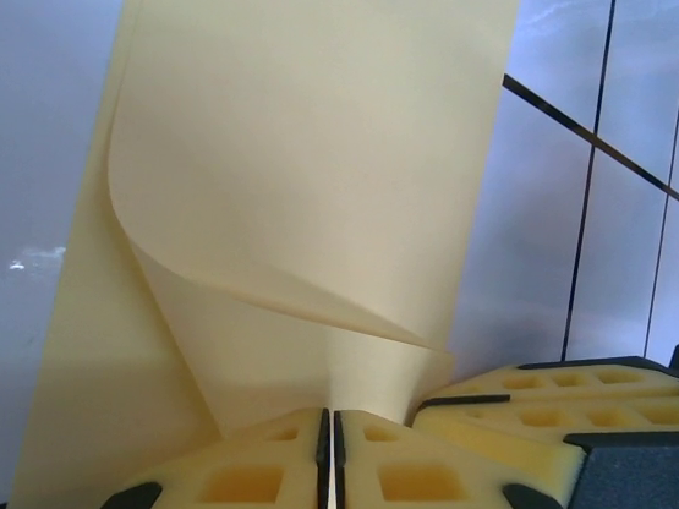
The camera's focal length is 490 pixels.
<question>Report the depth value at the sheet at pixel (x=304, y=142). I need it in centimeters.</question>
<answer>I'd say 9.5 cm.</answer>
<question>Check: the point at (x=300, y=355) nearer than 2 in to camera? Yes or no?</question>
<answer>No.</answer>
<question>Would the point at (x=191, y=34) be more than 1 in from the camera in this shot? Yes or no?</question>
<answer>Yes.</answer>
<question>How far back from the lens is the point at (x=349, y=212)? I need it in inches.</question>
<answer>Maybe 4.1 in.</answer>
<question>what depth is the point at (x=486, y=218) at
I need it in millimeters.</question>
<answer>The point at (x=486, y=218) sits about 142 mm away.</answer>
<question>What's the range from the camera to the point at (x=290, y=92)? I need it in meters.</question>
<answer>0.092 m or so.</answer>
